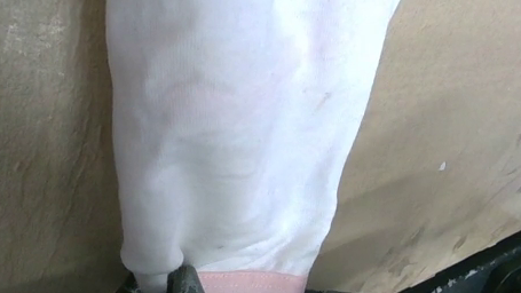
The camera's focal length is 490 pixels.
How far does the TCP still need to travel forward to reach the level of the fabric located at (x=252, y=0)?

Around 1.4 centimeters forward.

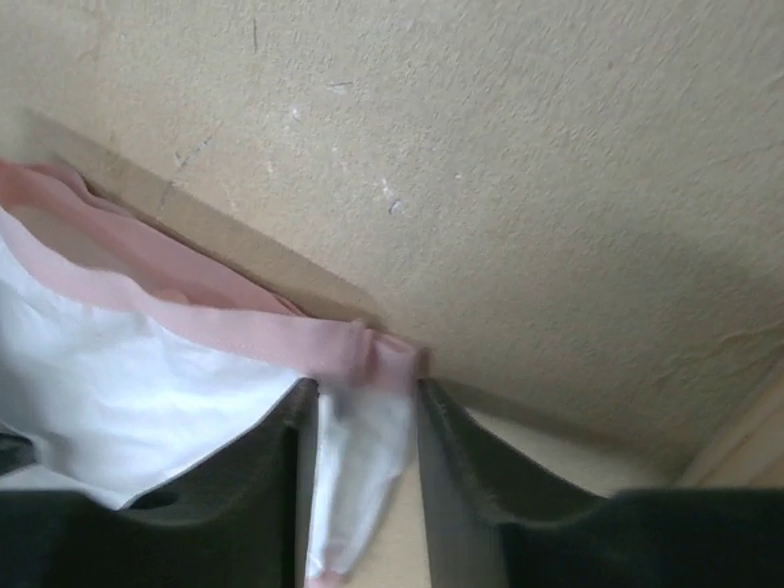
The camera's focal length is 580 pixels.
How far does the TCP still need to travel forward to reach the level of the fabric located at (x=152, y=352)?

Around 2.7 centimeters forward.

